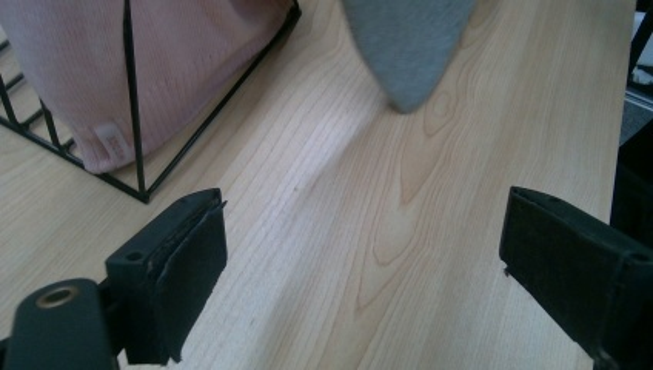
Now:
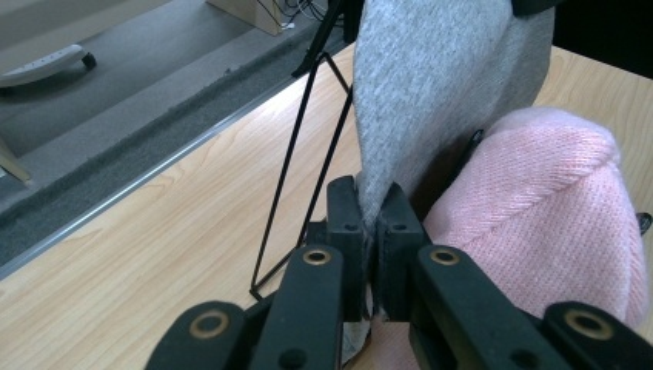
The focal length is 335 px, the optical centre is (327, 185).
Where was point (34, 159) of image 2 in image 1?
out of view
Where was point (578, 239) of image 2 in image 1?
out of view
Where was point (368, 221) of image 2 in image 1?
moved
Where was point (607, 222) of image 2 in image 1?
out of view
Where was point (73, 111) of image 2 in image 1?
out of view
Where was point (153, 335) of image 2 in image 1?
out of view
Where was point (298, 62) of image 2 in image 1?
out of view
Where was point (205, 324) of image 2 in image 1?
on the gripper
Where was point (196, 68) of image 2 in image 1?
out of view
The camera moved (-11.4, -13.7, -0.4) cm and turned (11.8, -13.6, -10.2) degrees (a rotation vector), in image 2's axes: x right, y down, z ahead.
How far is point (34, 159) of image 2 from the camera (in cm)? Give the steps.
Match in image 1: out of view, so can't triangulate
Depth ≈ 116.2 cm
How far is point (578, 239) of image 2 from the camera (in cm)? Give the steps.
Match in image 1: out of view, so can't triangulate
Depth ≈ 10.6 cm
